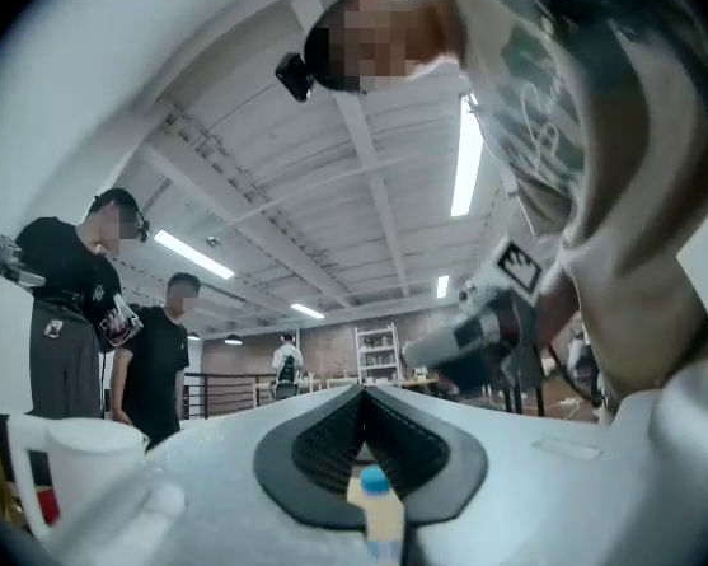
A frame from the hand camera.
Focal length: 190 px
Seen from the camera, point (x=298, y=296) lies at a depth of 5.23 meters.
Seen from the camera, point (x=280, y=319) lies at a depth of 5.37 meters.
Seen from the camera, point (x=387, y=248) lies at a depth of 3.44 meters.
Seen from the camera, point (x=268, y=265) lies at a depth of 3.66 meters.
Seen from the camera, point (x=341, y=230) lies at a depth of 2.96 meters.
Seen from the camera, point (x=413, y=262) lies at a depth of 3.98 meters.
